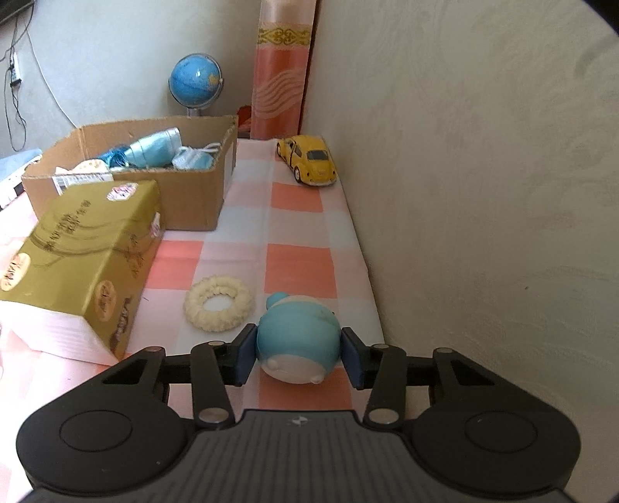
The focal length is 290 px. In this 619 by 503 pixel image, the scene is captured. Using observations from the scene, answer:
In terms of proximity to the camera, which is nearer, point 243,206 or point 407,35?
point 407,35

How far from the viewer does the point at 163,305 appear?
191 millimetres

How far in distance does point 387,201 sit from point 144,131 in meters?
0.298

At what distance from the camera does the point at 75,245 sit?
139 mm

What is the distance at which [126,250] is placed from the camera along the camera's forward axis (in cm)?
16.2

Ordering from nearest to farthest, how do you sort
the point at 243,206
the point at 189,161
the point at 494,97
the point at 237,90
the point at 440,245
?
the point at 494,97
the point at 440,245
the point at 189,161
the point at 243,206
the point at 237,90

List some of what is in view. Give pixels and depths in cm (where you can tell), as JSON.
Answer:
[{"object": "yellow toy car", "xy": [309, 160], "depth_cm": 32.1}, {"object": "cream fluffy ring", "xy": [218, 303]}, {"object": "round blue-and-white plush toy", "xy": [298, 336], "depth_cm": 12.1}, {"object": "globe", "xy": [195, 79], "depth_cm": 80.0}]

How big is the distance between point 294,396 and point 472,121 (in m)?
0.180

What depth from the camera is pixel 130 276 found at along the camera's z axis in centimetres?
17.0

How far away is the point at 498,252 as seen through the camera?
0.102 m

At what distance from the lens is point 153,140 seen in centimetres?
23.7

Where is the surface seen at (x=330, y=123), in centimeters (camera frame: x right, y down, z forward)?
(4.5, -23.0, 42.3)

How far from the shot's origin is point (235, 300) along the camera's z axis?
18.7 centimetres

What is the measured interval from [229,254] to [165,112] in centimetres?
117.1

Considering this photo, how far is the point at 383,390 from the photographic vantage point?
67 mm

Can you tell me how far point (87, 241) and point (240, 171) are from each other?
228 millimetres

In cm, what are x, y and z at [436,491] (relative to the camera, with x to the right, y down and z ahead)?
(2.3, 3.9, 3.4)

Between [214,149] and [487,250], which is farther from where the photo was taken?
[214,149]
